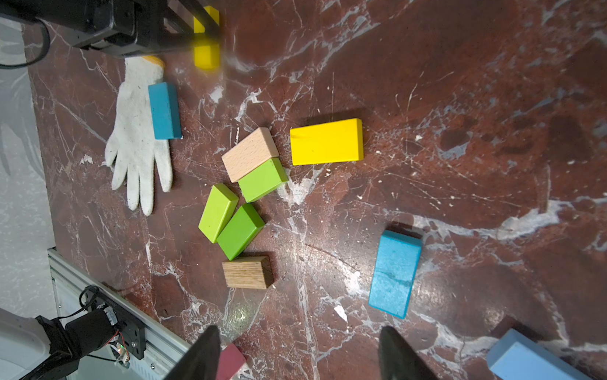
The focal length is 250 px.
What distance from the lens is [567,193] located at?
0.503 ft

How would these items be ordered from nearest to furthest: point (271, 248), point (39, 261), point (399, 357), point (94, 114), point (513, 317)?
point (399, 357)
point (513, 317)
point (271, 248)
point (94, 114)
point (39, 261)

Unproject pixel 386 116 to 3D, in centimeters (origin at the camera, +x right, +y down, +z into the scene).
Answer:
(6.4, -5.3, 19.5)

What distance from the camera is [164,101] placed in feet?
0.959

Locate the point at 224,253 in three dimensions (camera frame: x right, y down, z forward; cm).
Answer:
(-9.8, 7.4, 30.5)

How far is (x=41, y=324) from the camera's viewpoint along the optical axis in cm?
38.3

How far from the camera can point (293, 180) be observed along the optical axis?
243 millimetres

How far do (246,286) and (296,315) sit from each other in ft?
0.206

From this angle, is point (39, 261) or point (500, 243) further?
point (39, 261)

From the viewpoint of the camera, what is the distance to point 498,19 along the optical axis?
15.7 cm

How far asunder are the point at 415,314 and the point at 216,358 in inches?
6.83

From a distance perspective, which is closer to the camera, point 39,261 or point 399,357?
point 399,357

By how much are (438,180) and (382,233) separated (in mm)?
55

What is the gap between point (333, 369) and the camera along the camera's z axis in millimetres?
253

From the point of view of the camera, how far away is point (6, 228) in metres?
0.543

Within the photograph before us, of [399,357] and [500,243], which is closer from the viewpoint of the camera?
[399,357]

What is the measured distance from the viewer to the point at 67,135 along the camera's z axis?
46.2 centimetres

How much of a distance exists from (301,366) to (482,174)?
9.81 inches

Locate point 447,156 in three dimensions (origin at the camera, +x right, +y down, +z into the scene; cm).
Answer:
(10.3, -2.2, 18.0)

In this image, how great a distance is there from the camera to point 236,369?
0.302 metres

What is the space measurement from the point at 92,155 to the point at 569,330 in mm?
618

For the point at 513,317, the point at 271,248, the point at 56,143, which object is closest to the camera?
the point at 513,317

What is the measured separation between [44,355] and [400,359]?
52.4 centimetres
